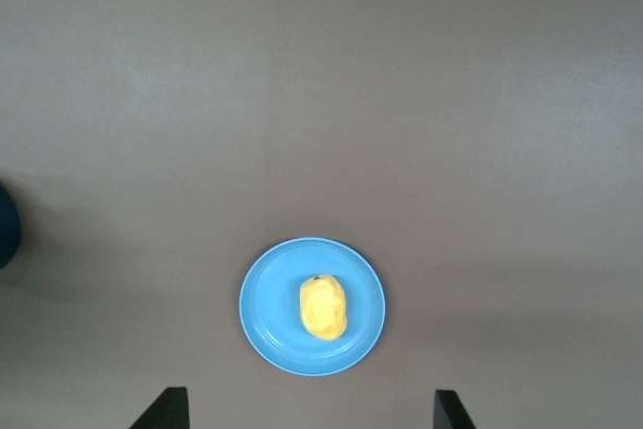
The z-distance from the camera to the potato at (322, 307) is 54 cm.
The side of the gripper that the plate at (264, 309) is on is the left.
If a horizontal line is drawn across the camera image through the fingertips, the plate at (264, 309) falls above it.
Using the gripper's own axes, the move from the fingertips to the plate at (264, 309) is 9 cm to the left, 8 cm down and 42 cm forward.
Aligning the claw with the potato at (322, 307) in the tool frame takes 1 cm to the left and 6 cm down.
